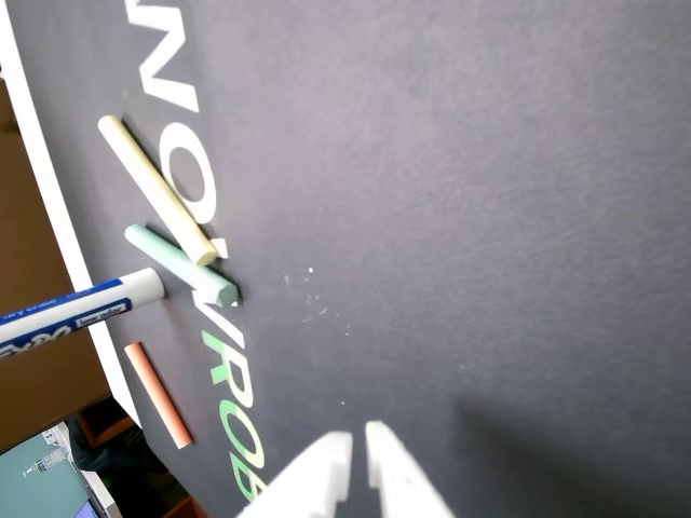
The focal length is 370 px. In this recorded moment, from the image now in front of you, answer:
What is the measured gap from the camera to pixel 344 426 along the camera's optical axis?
5.19 inches

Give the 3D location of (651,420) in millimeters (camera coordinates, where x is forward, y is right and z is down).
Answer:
(67, 56, 28)

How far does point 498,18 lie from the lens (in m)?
0.063

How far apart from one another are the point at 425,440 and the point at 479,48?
0.320 ft

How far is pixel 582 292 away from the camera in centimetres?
6.8

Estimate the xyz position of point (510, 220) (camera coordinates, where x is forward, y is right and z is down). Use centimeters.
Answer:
(7.2, 3.2, -0.8)

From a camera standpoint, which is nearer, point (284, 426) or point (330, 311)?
point (330, 311)

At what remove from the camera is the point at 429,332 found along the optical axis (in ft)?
0.308

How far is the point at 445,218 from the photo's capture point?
0.266ft

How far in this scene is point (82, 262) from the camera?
0.310m

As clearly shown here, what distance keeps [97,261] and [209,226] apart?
0.178 metres

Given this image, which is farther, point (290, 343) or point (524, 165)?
point (290, 343)

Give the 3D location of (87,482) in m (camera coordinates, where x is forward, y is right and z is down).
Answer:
(1.514, -1.041, 0.891)

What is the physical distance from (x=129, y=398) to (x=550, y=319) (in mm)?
405

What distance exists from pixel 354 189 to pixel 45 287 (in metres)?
0.500

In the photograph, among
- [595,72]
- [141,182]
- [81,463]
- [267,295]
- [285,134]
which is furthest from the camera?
[81,463]

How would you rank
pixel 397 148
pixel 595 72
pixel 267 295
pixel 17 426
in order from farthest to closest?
pixel 17 426 → pixel 267 295 → pixel 397 148 → pixel 595 72

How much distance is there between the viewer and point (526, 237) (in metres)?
0.071

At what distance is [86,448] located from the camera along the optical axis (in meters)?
1.425

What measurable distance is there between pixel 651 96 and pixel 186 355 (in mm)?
225

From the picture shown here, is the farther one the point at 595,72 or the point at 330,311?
the point at 330,311

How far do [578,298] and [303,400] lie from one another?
0.349 feet

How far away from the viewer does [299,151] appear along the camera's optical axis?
0.103m
